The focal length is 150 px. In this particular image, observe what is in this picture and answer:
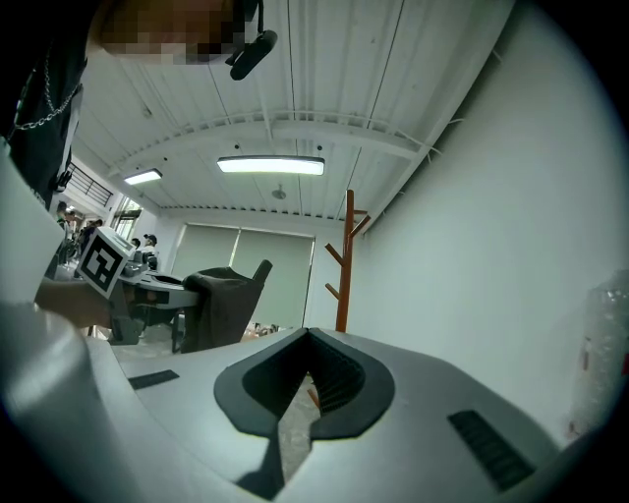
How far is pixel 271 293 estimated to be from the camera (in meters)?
2.743

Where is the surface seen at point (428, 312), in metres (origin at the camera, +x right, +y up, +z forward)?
(1.009, -0.541, 1.073)

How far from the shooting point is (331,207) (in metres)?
2.693

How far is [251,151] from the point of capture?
5.314ft

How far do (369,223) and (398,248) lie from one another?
1005 millimetres

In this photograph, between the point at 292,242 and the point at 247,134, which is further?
the point at 292,242

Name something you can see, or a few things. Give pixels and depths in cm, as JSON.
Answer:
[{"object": "rack", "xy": [343, 260], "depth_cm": 47.7}, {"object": "cap", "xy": [220, 305], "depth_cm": 19.9}]

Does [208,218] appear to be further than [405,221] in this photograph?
Yes

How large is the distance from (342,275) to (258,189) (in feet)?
7.990

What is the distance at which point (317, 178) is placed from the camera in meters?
2.029

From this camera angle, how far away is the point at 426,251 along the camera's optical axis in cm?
127.2

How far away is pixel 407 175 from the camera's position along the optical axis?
1.492 meters

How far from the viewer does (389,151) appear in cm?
126.5

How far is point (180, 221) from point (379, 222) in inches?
181.37

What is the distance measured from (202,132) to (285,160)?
1.156m

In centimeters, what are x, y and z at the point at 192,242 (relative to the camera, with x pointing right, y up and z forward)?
(-293.9, 23.5, 300.3)

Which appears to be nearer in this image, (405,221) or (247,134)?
(247,134)

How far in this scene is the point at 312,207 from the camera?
2.759 meters
